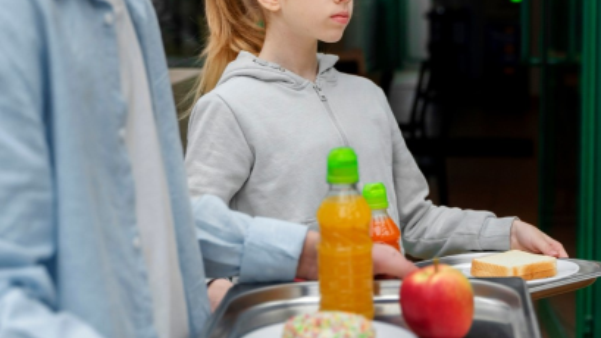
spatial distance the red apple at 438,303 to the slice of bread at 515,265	47 centimetres
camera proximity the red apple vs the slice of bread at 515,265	the red apple
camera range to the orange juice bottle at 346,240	180 centimetres
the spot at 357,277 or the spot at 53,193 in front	the spot at 53,193
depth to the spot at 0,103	146 centimetres
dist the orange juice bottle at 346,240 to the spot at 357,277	4 centimetres
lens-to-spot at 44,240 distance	150 centimetres
